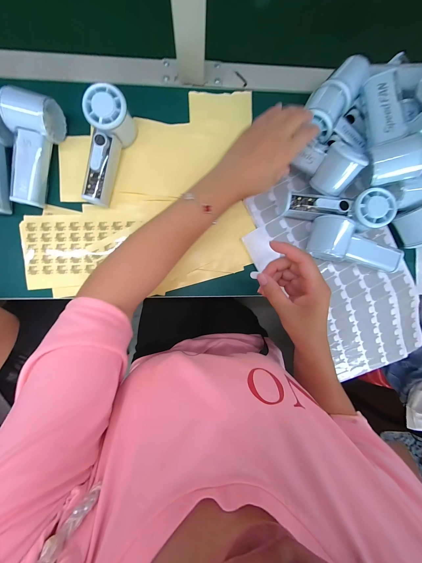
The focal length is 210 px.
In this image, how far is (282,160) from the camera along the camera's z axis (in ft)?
0.827

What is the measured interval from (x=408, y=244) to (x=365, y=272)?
0.273ft

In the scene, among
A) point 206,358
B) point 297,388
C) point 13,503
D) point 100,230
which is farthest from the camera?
point 100,230

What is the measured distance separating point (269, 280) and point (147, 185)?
26.2 cm

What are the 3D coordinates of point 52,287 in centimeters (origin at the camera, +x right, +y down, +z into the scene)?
(-25.5, 1.0, 33.3)

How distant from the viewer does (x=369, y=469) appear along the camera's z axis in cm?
17.8

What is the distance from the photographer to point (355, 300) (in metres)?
0.361

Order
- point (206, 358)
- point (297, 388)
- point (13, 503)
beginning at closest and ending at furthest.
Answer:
1. point (13, 503)
2. point (297, 388)
3. point (206, 358)

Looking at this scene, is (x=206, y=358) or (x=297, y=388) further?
(x=206, y=358)

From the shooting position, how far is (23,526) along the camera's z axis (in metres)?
0.128

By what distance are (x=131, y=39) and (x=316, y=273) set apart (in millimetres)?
909

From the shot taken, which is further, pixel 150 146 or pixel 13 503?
pixel 150 146

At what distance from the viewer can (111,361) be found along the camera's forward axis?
0.702 feet

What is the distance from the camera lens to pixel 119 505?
14.8 centimetres

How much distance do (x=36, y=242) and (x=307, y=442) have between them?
0.439 m

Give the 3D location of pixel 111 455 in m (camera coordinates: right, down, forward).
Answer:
(-0.083, 0.145, 0.172)

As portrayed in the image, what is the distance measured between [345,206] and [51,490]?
1.419 feet

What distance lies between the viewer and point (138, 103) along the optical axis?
0.330 metres

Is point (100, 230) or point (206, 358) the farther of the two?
point (100, 230)

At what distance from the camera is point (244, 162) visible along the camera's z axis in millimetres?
251

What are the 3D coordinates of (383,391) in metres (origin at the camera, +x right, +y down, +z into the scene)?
(0.598, 0.379, 0.716)

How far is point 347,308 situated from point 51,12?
1.043 m

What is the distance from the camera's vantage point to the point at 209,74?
1.133 feet
